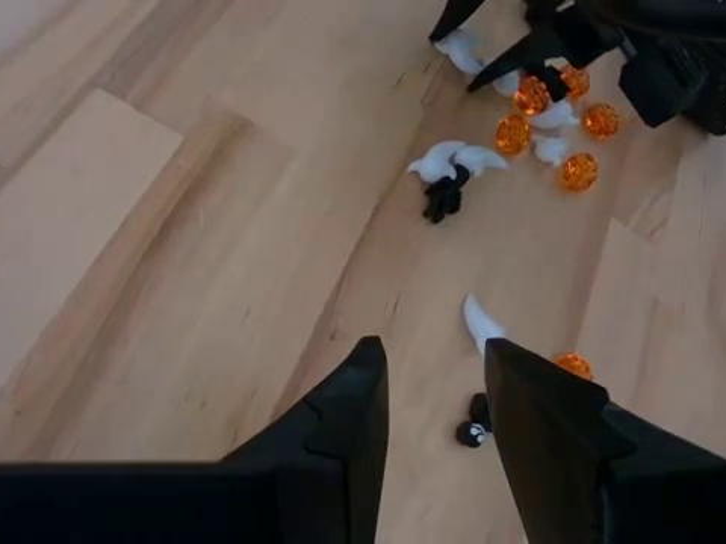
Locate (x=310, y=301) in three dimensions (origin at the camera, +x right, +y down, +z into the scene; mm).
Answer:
(-24, 14, 231)

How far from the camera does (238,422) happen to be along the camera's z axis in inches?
8.21

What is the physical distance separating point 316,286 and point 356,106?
0.334 ft

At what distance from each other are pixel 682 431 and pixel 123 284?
0.316 m

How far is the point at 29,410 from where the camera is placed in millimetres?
188

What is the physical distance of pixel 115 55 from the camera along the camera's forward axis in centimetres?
23.0

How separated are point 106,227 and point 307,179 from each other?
0.297 ft

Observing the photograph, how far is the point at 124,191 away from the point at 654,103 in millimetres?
241

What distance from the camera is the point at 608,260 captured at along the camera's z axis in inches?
11.62

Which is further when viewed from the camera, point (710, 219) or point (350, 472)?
point (710, 219)

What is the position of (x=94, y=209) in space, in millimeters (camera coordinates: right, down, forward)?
(-111, -26, 212)

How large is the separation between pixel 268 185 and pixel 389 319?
0.087 meters

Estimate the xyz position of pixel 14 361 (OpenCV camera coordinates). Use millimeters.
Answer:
(-129, 34, 191)

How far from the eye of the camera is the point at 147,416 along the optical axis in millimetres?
199

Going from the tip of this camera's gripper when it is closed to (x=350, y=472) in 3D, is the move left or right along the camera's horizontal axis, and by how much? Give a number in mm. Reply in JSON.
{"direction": "left", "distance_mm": 20}

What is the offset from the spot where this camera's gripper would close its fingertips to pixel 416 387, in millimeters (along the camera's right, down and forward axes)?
(8, 36, 128)

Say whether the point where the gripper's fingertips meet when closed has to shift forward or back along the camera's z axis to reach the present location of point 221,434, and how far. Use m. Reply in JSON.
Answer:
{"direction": "forward", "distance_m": 0.097}

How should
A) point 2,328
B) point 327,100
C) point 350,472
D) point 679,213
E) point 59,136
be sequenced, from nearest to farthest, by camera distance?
1. point 350,472
2. point 2,328
3. point 59,136
4. point 327,100
5. point 679,213

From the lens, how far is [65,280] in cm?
20.2

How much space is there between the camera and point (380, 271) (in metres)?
0.245

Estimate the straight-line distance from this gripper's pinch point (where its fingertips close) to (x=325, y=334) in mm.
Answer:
126

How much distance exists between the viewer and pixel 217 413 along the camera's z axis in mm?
207

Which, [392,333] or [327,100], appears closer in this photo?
[392,333]

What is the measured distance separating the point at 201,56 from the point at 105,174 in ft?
0.247

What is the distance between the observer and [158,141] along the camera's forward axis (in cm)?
22.7

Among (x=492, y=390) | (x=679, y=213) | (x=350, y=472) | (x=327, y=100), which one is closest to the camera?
(x=350, y=472)
